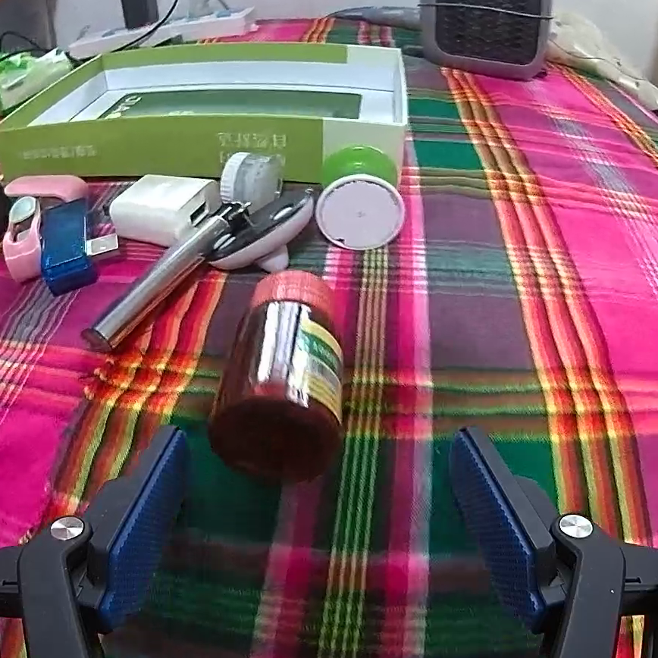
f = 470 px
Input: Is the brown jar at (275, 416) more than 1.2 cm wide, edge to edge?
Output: Yes
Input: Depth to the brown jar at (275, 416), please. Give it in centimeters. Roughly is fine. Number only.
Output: 10
